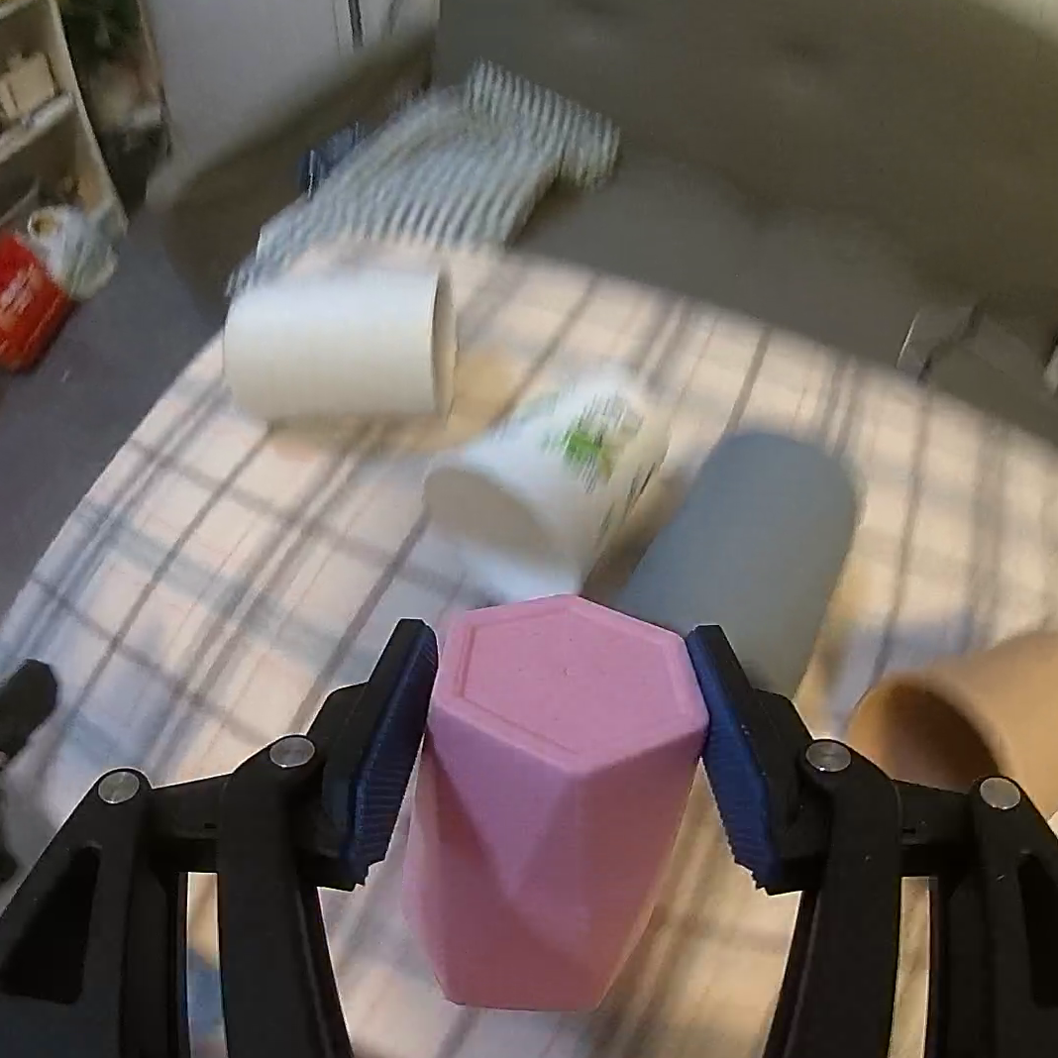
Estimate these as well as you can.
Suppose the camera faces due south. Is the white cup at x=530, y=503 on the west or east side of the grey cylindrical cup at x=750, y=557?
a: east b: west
a: east
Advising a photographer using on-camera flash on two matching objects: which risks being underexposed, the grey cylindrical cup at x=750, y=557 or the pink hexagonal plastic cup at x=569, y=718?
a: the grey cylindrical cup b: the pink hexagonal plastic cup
a: the grey cylindrical cup
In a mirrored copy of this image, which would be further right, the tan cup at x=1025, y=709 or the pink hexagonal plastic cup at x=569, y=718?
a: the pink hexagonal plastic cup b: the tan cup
a: the pink hexagonal plastic cup
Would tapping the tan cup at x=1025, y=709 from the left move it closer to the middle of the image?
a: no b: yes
a: no
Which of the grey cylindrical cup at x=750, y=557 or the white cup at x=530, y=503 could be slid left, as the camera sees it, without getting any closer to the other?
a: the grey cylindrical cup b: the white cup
b: the white cup
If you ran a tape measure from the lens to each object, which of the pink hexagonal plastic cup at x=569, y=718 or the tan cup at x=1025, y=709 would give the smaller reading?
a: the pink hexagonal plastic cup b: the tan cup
a: the pink hexagonal plastic cup
